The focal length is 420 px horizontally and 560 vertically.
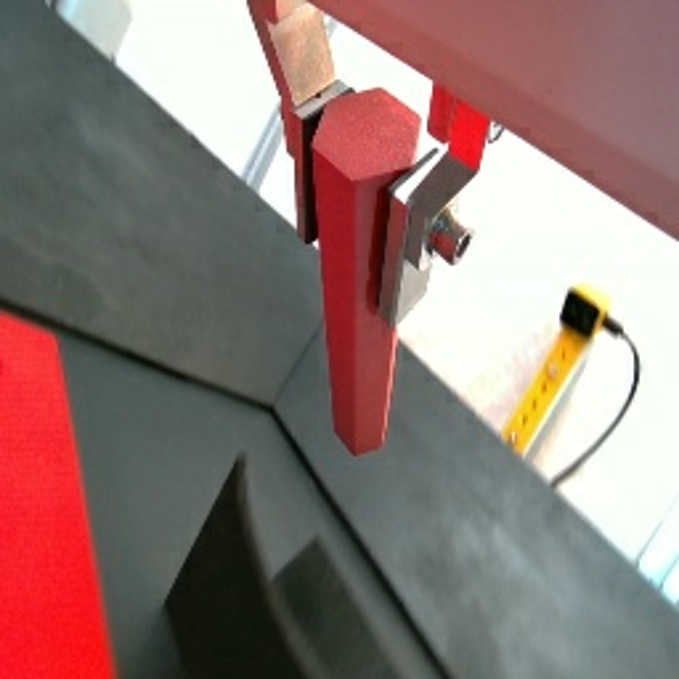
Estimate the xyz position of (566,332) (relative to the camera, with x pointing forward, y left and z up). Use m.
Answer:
(0.522, -0.297, 0.009)

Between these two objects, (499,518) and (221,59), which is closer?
(499,518)

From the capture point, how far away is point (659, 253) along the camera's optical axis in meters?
0.520

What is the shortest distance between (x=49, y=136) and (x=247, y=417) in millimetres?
272

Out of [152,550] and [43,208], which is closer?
[152,550]

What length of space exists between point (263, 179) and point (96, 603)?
0.969 metres

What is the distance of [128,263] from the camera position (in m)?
0.388

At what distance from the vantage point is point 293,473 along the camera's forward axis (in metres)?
0.445

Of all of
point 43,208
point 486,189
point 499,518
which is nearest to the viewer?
point 43,208

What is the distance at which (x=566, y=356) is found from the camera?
0.520 m

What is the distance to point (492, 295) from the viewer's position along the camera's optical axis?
619 millimetres

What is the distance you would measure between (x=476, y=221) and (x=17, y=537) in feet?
2.170

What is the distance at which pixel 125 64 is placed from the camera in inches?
32.84

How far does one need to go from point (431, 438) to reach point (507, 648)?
0.584 feet

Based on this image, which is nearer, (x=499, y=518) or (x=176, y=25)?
(x=499, y=518)

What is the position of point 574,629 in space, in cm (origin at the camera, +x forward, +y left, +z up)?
(35.6, -21.0, -18.7)

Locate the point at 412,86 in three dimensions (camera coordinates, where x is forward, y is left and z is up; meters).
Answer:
(0.836, -0.164, 0.389)

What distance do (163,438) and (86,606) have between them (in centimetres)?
20.5

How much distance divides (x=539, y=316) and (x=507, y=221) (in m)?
0.130

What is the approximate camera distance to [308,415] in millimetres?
512

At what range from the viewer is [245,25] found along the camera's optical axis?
3.194ft

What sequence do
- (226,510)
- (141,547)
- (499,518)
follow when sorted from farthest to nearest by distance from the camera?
(499,518)
(141,547)
(226,510)

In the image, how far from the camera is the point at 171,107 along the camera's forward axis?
918 millimetres
